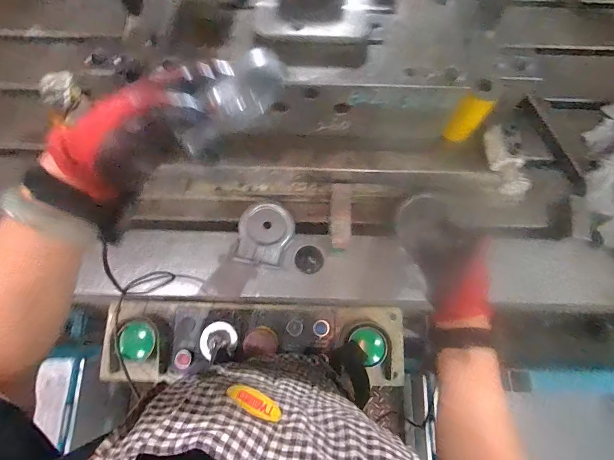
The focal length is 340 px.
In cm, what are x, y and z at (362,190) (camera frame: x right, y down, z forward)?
(10.0, -7.1, 60.5)

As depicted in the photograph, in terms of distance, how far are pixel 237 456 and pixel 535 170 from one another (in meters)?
0.719

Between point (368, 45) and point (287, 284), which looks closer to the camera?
point (368, 45)

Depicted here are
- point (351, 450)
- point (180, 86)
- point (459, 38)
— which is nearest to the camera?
point (351, 450)

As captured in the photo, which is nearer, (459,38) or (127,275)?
(459,38)

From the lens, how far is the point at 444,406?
0.376m

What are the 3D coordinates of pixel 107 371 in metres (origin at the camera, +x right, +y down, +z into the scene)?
(-0.362, 0.257, 0.612)

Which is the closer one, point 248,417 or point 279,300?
point 248,417

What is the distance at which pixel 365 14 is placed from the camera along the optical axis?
1.430 feet

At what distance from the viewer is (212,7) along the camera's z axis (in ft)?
1.405

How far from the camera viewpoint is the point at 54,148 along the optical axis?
270mm

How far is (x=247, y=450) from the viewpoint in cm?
23.8

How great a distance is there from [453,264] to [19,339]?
592 mm

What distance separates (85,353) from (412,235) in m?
0.964

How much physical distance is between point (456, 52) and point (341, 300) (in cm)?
43.7

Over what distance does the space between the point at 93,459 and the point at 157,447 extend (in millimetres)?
38

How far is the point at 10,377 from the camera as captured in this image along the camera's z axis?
0.944 feet

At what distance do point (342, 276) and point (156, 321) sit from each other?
0.361 m

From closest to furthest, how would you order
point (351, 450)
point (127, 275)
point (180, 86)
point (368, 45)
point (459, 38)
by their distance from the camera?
point (351, 450)
point (180, 86)
point (368, 45)
point (459, 38)
point (127, 275)

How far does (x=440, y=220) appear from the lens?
1.939 feet

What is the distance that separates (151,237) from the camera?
61.8 centimetres

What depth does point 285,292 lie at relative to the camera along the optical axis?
0.615 meters

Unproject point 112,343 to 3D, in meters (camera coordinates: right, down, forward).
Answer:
(-0.351, 0.204, 0.606)
